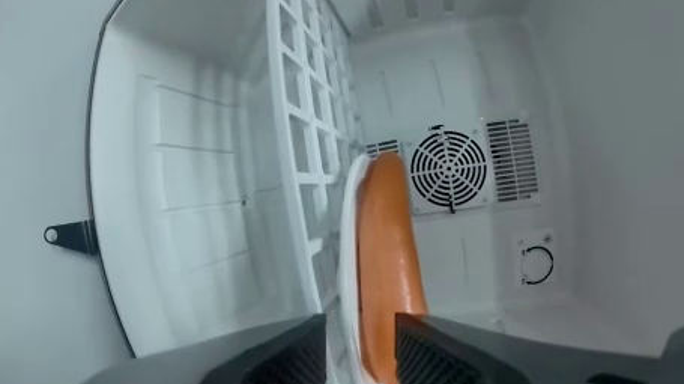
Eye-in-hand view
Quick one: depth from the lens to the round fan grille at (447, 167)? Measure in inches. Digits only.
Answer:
9.3
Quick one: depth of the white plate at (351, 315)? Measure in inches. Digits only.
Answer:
5.0
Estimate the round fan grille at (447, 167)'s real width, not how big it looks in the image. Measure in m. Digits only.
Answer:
0.085
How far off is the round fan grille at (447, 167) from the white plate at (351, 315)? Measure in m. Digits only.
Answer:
0.181
